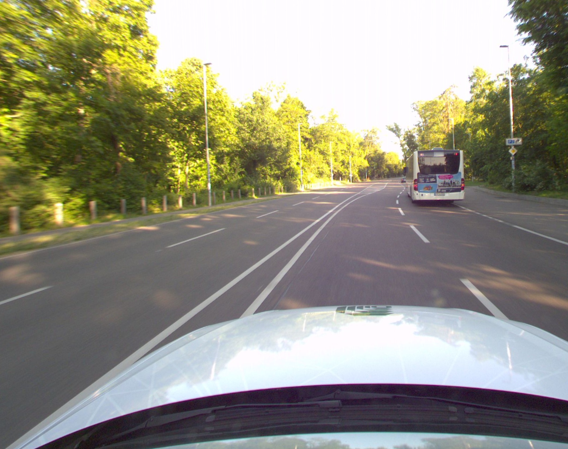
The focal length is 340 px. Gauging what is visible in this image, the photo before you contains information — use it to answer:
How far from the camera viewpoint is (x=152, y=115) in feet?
73.1

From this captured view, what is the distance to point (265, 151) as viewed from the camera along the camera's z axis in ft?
133

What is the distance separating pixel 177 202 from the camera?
25.4 metres

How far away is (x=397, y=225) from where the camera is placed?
418 inches

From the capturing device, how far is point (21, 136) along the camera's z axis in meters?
20.2

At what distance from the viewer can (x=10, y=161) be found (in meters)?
13.8

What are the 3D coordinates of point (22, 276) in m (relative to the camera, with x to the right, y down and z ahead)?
(-4.32, 0.79, 7.17)

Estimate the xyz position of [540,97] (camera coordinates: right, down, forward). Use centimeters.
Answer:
(1950, -937, 2164)

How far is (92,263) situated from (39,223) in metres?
9.22

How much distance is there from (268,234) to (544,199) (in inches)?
606

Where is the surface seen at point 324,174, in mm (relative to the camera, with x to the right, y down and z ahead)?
(9596, -11165, 77442)

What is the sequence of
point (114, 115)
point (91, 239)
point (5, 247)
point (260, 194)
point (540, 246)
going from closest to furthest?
point (540, 246), point (5, 247), point (91, 239), point (114, 115), point (260, 194)

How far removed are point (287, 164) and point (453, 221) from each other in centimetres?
4587

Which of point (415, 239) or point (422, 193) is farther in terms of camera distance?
point (422, 193)

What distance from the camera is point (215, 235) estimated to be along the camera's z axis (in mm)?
10511

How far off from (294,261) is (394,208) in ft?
35.8

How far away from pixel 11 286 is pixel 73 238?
208 inches

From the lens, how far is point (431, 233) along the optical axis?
885 centimetres

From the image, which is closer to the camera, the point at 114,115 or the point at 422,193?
the point at 422,193

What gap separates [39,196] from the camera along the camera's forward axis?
1527cm

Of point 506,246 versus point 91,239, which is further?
point 91,239

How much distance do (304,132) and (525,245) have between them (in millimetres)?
74612

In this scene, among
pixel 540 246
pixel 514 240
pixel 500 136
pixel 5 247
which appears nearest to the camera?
pixel 540 246
